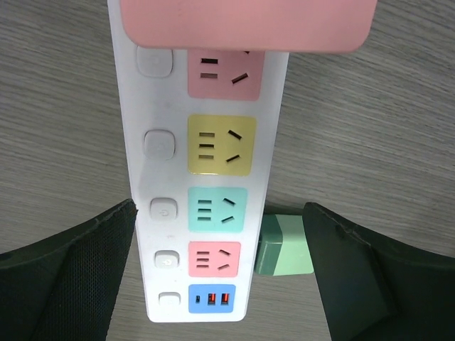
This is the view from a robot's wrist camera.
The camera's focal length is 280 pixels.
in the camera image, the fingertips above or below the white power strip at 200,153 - below
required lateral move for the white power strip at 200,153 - left
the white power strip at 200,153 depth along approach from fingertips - 2 cm
